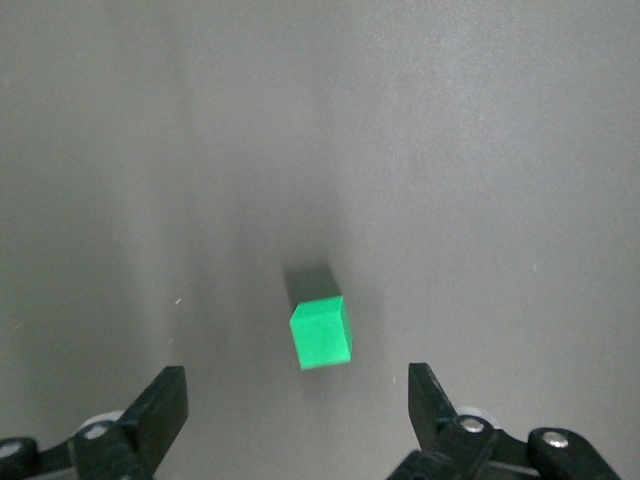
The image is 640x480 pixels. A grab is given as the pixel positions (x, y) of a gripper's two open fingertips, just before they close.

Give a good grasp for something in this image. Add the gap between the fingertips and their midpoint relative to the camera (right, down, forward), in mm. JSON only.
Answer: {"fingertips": [[286, 332], [362, 318]], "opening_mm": 57, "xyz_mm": [1, 59, 284]}

